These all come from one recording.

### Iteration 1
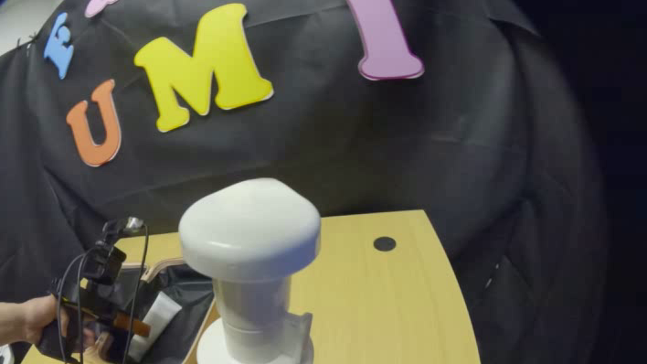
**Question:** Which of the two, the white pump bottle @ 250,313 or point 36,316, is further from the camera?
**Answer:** point 36,316

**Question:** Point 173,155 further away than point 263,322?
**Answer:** yes

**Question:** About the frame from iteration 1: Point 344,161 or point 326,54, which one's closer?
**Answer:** point 326,54


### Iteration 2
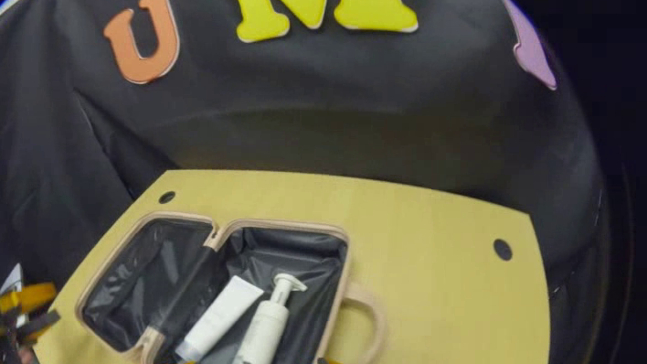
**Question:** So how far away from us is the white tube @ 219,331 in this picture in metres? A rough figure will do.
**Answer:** 0.33

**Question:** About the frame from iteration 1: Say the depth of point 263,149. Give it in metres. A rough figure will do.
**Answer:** 0.82

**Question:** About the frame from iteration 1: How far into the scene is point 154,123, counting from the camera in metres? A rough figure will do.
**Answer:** 0.79

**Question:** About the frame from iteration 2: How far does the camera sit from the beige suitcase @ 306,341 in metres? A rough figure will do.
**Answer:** 0.31

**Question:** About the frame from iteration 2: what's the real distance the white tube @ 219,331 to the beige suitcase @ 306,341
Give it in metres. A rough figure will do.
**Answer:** 0.12

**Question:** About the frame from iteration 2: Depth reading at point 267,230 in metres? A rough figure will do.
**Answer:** 0.45

